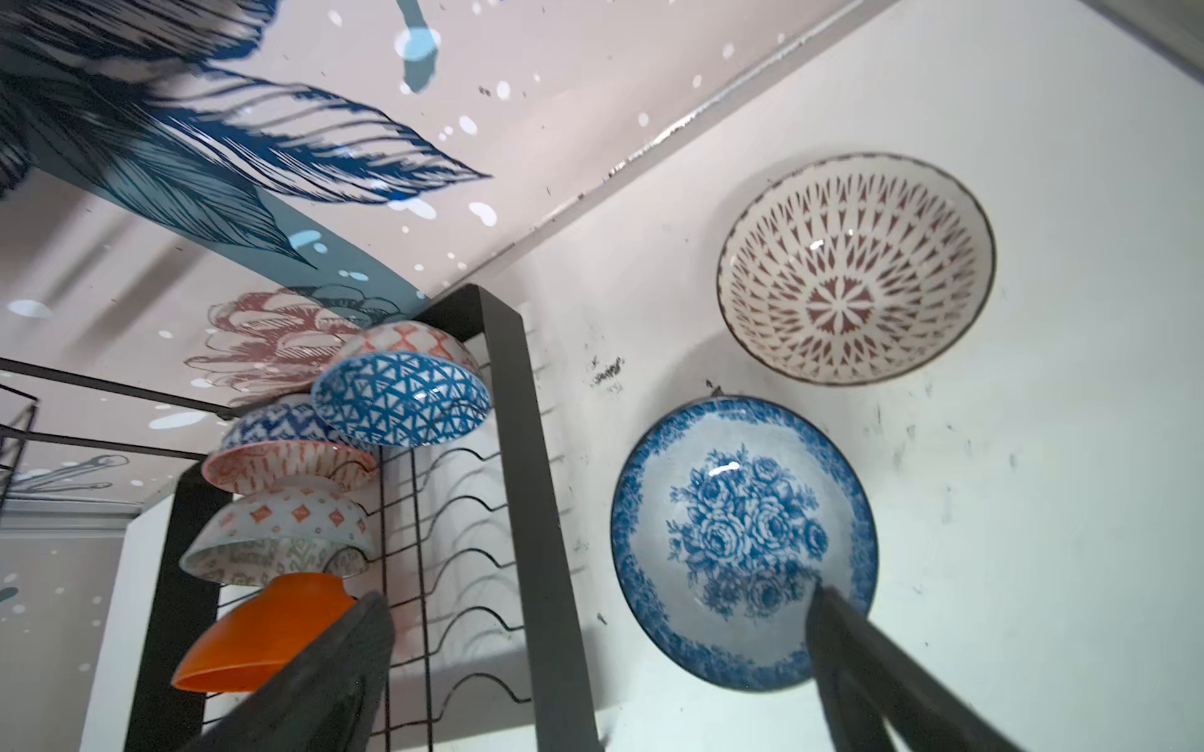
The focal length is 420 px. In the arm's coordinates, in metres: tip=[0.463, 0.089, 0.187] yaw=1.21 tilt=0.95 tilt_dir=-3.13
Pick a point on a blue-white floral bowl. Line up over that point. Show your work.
Blue-white floral bowl: pixel (742, 521)
Going straight down, the gripper lands at: (734, 578)
Offset right in the picture ≈ 0.008 m
Offset up in the picture ≈ 0.028 m
Picture right, in the arm's axes = (cos(yaw), sin(yaw)) = (cos(1.21), sin(1.21)) = (0.353, 0.936)
Picture up, in the arm's axes = (-sin(yaw), cos(yaw)) = (-0.936, 0.353)
Move = offset right × picture right + offset up × picture up = 0.008 × (0.353, 0.936) + 0.028 × (-0.936, 0.353) = (-0.023, 0.017) m
New position = tip + move = (0.463, 0.089) + (-0.023, 0.017) = (0.440, 0.106) m
Distance to move = √((-0.023)² + 0.017²) = 0.029 m
Already lined up (within 0.02 m)? 0.029 ≥ 0.02, so no
